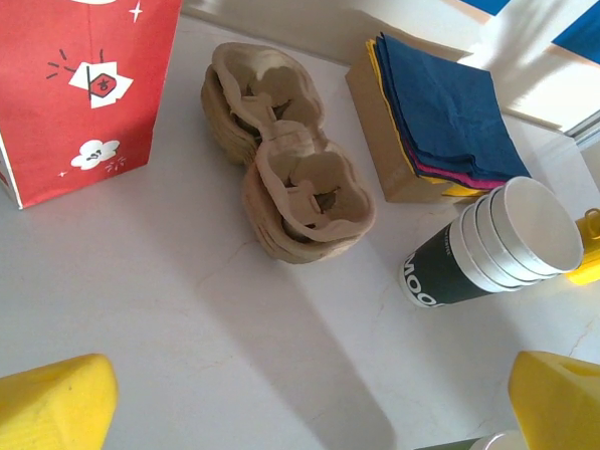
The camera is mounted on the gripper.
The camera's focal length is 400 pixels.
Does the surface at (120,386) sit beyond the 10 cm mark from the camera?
yes
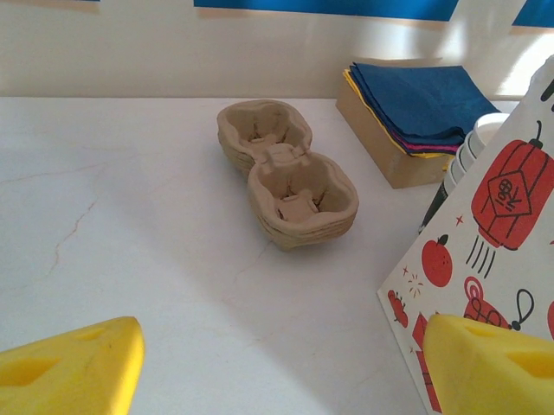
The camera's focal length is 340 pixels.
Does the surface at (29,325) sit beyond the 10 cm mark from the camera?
yes
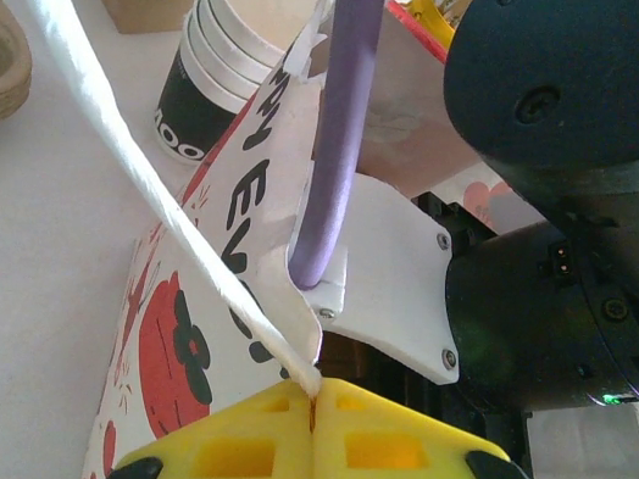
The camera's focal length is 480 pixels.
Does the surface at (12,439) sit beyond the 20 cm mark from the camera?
yes
